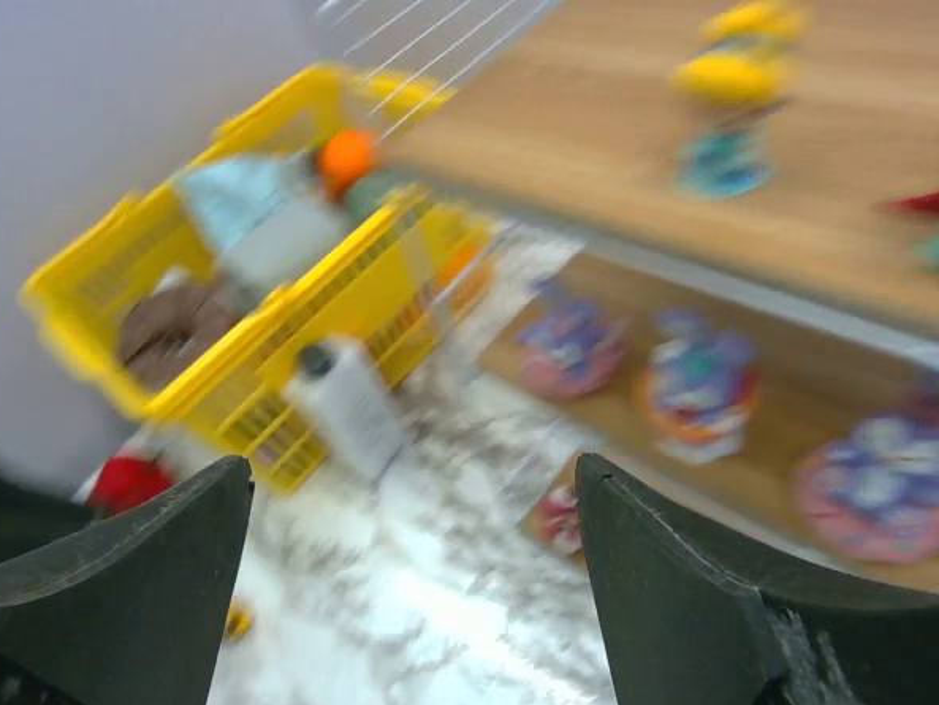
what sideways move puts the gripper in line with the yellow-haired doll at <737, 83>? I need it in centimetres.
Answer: 9.4cm to the right
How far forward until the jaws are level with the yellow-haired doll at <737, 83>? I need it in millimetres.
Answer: 99mm
